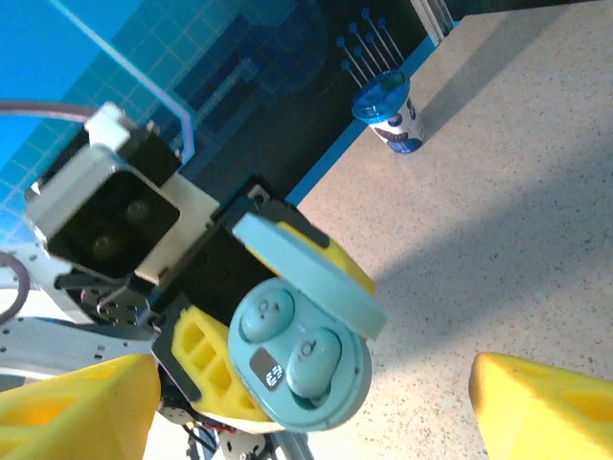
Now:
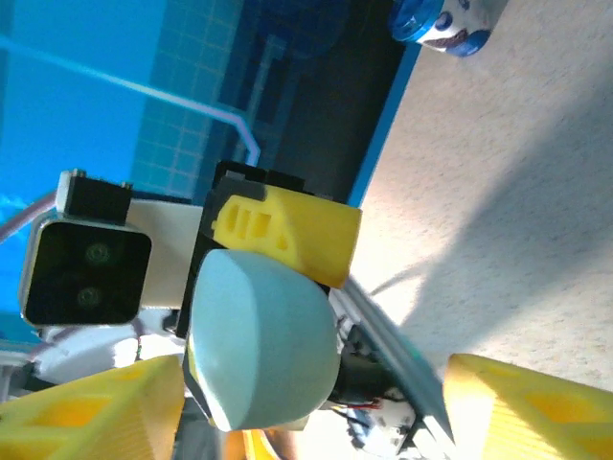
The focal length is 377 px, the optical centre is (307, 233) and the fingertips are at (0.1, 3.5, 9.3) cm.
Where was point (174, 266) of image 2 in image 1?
[167, 242]
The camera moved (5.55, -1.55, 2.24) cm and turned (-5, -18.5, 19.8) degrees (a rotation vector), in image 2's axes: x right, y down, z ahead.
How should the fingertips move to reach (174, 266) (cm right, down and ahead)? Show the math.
Same point in image 1: (167, 242)
Lens distortion: small
Without the rotation = (167, 242) rotated by (5, 18.5, -19.8) degrees = (298, 234)
Disparity in x = 298 - 174 = 124 px
Pixels from centre = 298 - 307 = -9 px
Depth = (focal length × move right - pixels from centre × move ahead) / disparity = (377 × 5.55 - (-9) × 2.24) / 124 = (2092.35 - (-20.16)) / 124 = 2112.51 / 124 = 17.0 cm
Right of the camera = (x - centre x) × depth / focal length = (174 - 307) × 17.0 / 377 = -6.0 cm
Down from the camera = (y - centre y) × depth / focal length = (266 - 233) × 17.0 / 377 = 1.5 cm
From the fingertips = (right, down, depth) - fingertips = (-6.0, 1.5, 17.0) - (0.1, 3.5, 9.3) = (-6.1, -2.0, 7.7) cm
Would closing now pinch that exact spot? no
